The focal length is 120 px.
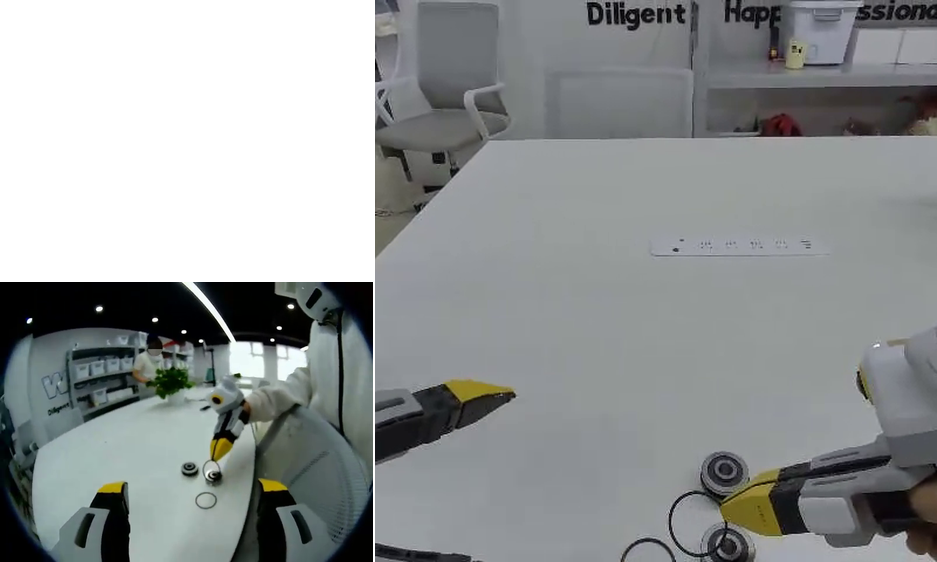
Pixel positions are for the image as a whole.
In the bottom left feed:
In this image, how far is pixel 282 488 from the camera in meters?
0.07

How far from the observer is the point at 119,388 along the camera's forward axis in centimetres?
252.7

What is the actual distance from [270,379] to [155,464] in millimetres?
5232

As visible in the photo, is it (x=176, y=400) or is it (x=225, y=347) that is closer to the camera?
(x=176, y=400)

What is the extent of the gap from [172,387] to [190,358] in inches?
161.38

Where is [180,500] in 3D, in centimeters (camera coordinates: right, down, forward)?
(-1.9, 15.8, 22.6)

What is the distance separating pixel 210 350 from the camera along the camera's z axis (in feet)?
6.61

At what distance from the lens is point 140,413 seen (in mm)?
849

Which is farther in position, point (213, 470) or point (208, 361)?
point (208, 361)

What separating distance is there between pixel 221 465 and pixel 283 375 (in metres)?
5.31

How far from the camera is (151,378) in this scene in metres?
1.51

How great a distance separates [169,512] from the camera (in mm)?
199

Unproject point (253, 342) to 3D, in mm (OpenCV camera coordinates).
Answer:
(2595, -3335, 3719)

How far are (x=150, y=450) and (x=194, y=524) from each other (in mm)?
292

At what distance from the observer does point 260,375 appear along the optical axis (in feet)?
13.32

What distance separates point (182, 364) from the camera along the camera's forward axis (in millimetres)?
3918

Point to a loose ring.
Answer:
(205, 501)

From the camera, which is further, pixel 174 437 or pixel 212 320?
pixel 212 320
